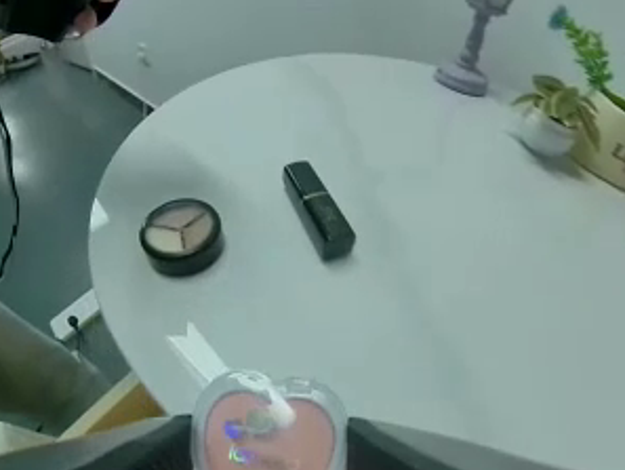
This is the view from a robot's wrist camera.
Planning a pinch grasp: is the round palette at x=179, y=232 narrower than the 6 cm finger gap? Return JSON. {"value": true}
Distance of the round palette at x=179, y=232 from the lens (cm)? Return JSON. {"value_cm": 18.7}
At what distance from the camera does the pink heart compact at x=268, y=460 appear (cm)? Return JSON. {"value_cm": 10.1}
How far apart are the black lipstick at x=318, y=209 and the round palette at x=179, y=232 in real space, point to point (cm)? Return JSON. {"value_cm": 8.5}
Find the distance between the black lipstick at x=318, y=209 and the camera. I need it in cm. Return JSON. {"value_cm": 19.2}
